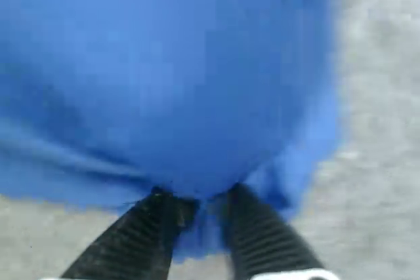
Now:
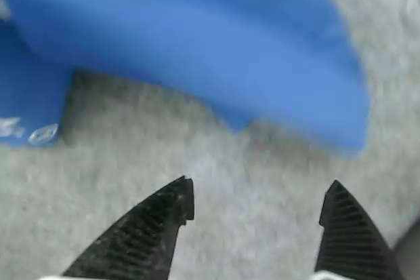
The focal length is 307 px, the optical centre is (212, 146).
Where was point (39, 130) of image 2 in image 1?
moved
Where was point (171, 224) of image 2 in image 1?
on the gripper
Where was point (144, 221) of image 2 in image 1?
on the gripper
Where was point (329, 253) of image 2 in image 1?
on the gripper
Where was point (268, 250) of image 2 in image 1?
out of view
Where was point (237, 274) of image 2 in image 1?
out of view
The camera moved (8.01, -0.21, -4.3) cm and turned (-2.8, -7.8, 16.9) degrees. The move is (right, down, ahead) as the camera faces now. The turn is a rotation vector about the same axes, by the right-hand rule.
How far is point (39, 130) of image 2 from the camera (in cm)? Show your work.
Same point in image 1: it moved, so can't triangulate
Depth ≈ 15.1 cm
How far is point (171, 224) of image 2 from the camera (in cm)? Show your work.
Same point in image 1: it moves with the camera, so can't triangulate
Depth ≈ 10.9 cm
